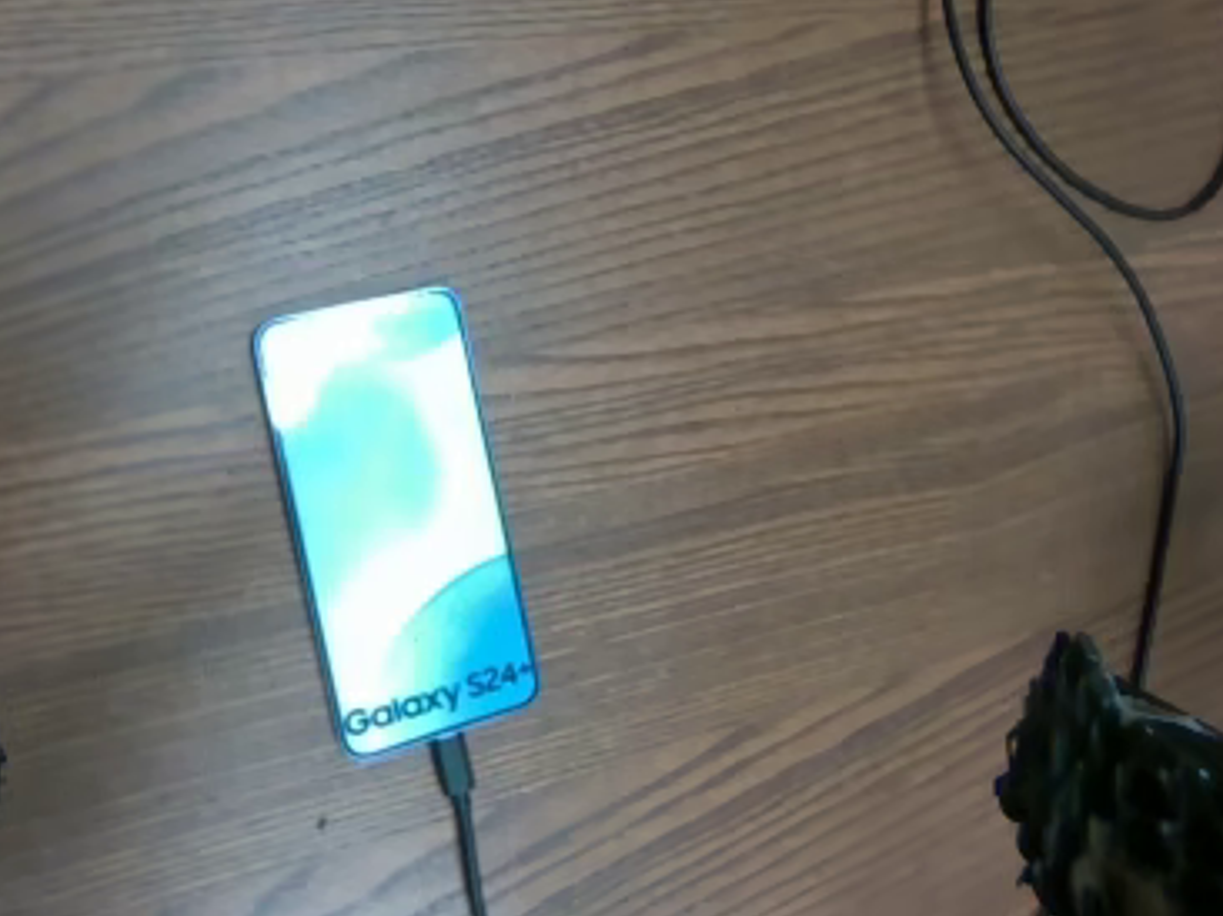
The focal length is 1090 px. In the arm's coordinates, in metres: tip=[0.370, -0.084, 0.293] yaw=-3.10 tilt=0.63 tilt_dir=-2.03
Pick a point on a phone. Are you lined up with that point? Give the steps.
Phone: at (362, 362)
Spot straight below the gripper: (229, 497)
Gap right in the image: about 0.044 m
Gap up in the image: about 0.047 m
Image right, in the arm's axes = (cos(yaw), sin(yaw)) = (cos(-3.10), sin(-3.10)) = (-0.999, -0.042)
Image up, in the arm's axes = (-sin(yaw), cos(yaw)) = (0.042, -0.999)
Move = gap right * image right + gap up * image up = 0.044 * (-0.999, -0.042) + 0.047 * (0.042, -0.999) = (-0.042, -0.049) m
Target = tip + move = (0.370, -0.084) + (-0.042, -0.049) = (0.328, -0.133) m
Length of the move = sqrt((-0.042)^2 + (-0.049)^2) = 0.065 m
Lined up (within 0.02 m)? 0.065 >= 0.02, so no
